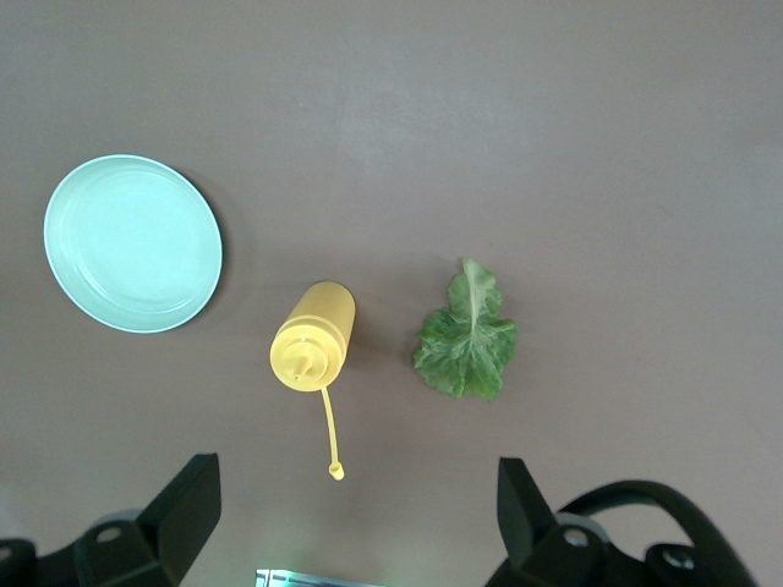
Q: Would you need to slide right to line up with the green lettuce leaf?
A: Yes.
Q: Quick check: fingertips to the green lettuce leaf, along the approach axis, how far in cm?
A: Approx. 38.4 cm.
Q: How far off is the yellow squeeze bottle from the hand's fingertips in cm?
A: The yellow squeeze bottle is 23.6 cm away.
